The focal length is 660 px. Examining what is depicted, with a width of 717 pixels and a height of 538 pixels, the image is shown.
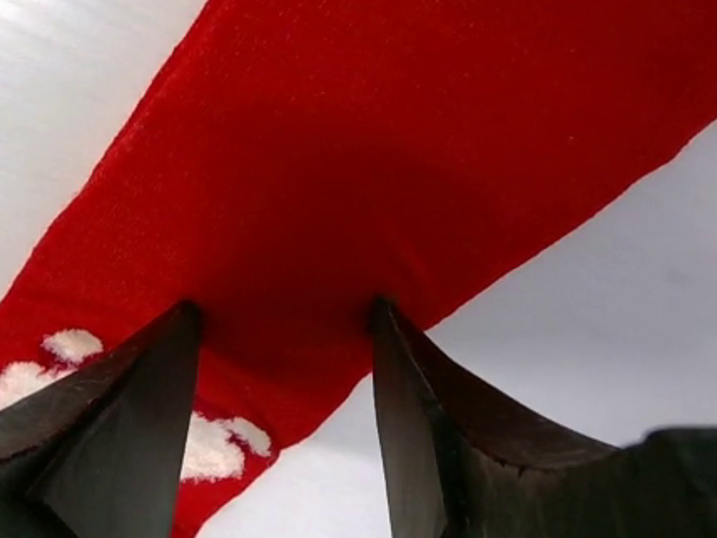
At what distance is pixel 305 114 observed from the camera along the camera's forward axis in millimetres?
119

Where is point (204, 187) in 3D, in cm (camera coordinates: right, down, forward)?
(-3.0, -1.6, 12.7)

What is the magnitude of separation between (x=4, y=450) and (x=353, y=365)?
10.3cm

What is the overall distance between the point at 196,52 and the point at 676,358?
13.4 cm

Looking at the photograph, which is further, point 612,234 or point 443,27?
point 612,234

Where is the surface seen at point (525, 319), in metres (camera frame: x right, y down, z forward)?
(0.039, 0.012, 0.157)

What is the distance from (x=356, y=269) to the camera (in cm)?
14.3

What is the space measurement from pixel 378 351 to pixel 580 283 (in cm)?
5.0

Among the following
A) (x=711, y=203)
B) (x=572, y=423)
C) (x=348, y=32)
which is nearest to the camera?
(x=348, y=32)

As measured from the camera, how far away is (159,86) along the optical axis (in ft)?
0.378

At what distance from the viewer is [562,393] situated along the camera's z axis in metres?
0.174

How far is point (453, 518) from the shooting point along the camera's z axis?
6.9cm

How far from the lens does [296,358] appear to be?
159 mm

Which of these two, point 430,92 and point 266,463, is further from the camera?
point 266,463

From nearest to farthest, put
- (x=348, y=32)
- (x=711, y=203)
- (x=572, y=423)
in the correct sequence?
(x=348, y=32)
(x=711, y=203)
(x=572, y=423)

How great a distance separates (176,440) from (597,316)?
0.098 m

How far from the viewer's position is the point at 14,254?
13.8 cm

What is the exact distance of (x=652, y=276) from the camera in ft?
0.493

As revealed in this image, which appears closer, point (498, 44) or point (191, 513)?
point (498, 44)

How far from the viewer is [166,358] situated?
0.383 ft

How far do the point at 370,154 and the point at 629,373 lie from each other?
93 millimetres

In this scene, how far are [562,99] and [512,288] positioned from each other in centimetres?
4.6

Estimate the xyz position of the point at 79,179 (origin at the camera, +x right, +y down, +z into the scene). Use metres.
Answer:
(-0.056, -0.018, 0.127)
